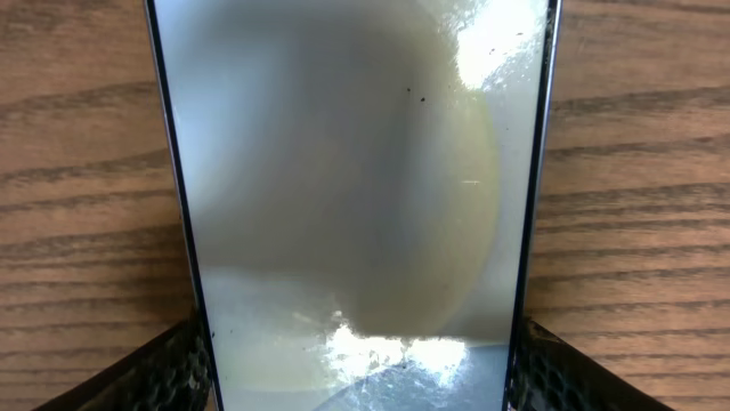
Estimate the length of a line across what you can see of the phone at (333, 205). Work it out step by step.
Actual size ≈ 8.0 cm
Edges: (180, 205), (535, 205)
Size in pixels = 535 - 180 = 355 px
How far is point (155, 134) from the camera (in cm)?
8.4
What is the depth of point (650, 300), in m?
0.09
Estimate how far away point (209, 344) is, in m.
0.09
